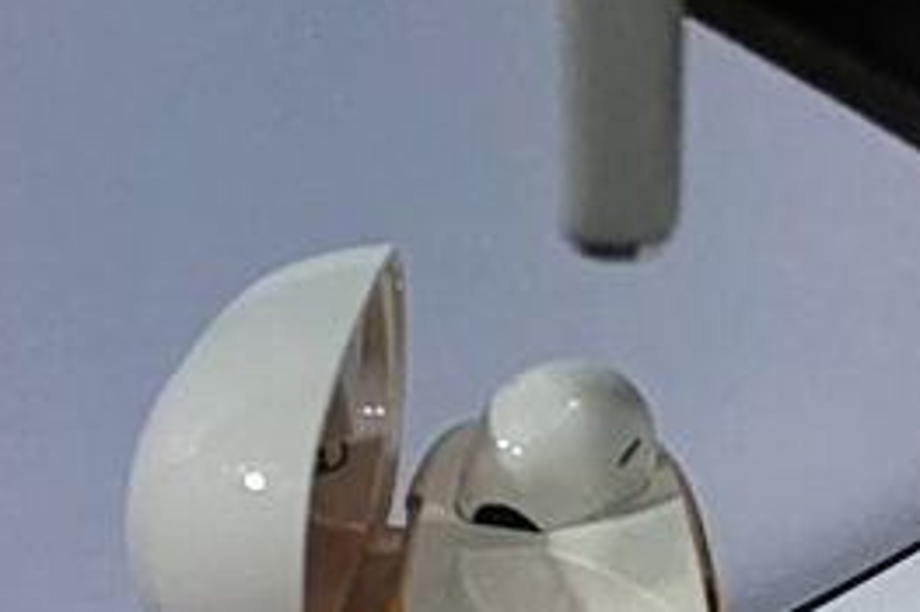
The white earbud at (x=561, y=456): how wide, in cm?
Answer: 1.3 cm.
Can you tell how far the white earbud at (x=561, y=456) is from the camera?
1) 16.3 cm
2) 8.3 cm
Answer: 2
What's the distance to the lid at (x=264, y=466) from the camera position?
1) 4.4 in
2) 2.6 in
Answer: 2
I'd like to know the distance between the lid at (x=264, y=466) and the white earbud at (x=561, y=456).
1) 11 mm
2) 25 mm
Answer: 2
